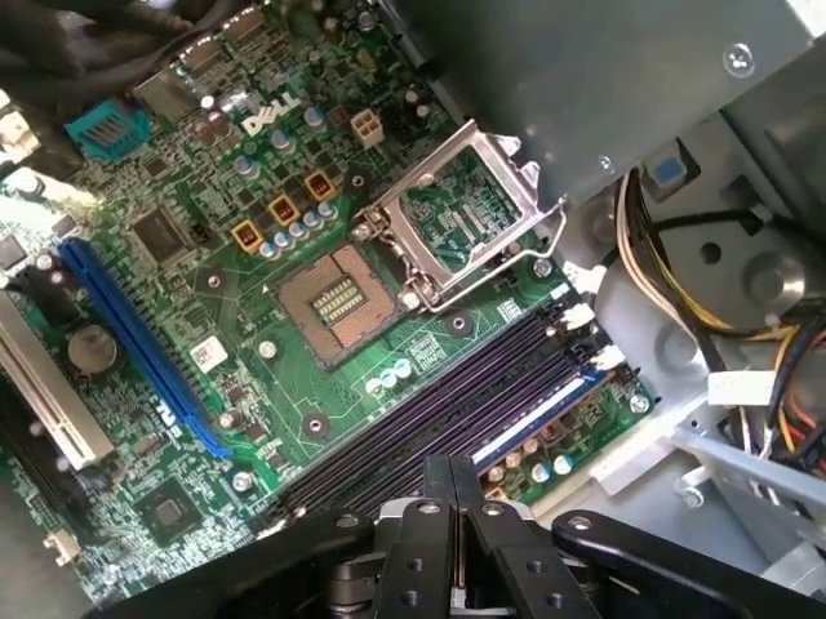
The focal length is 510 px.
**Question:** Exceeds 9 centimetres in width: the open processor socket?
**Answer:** no

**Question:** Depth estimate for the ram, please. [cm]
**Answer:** Depth: 19.8 centimetres.

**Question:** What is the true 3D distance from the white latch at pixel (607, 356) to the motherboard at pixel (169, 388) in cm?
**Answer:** Roughly 17.7 centimetres in a straight line.

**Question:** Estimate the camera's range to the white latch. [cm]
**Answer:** It's roughly 20.3 centimetres from the lens.

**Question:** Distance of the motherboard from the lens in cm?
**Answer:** 20.6 centimetres from the camera.

